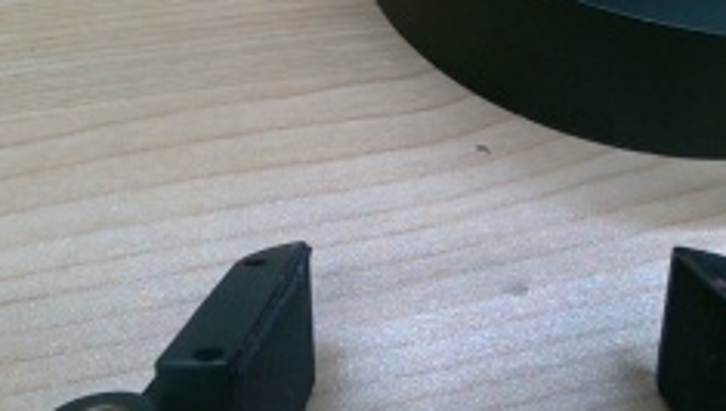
which is deeper the point at column 517, row 168 or the point at column 650, row 387
A. the point at column 650, row 387 B. the point at column 517, row 168
B.
which is deeper the point at column 112, row 285 or the point at column 350, row 106
A. the point at column 350, row 106 B. the point at column 112, row 285
A.
which is deeper the point at column 267, row 66 or the point at column 316, row 360
A. the point at column 316, row 360 B. the point at column 267, row 66
B.
Length of the straight line joining the point at column 316, row 360 and the point at column 650, row 387?
A. 27 centimeters B. 5 centimeters C. 16 centimeters D. 9 centimeters
B.
Tell me how far into the scene the point at column 498, row 162 sits, measured from the camera.
A. 26 centimeters B. 6 centimeters C. 13 centimeters D. 54 centimeters
C.
